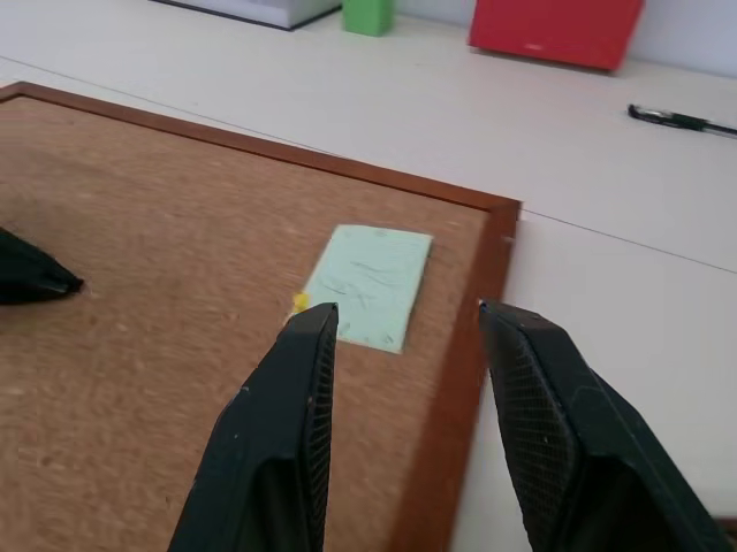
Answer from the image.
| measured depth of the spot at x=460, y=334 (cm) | 19 |
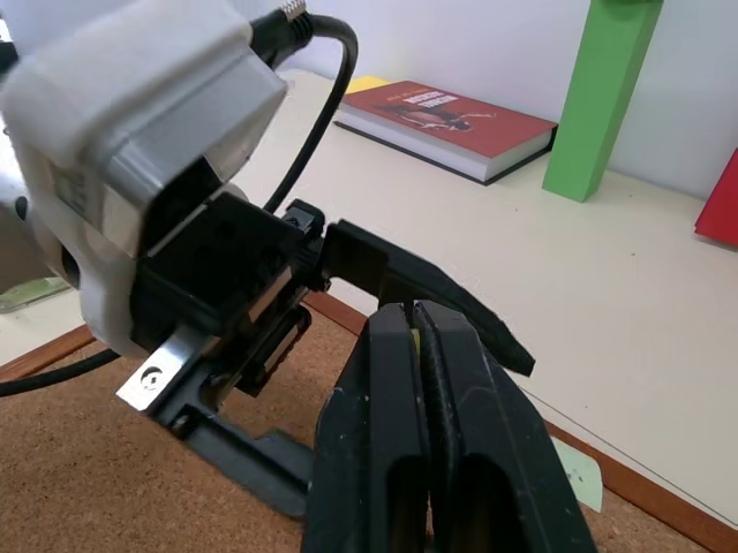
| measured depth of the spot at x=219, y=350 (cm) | 13 |
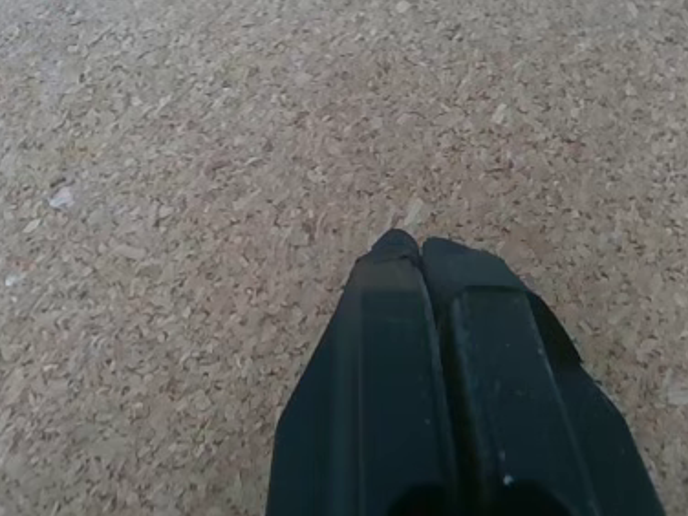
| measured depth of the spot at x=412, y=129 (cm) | 12 |
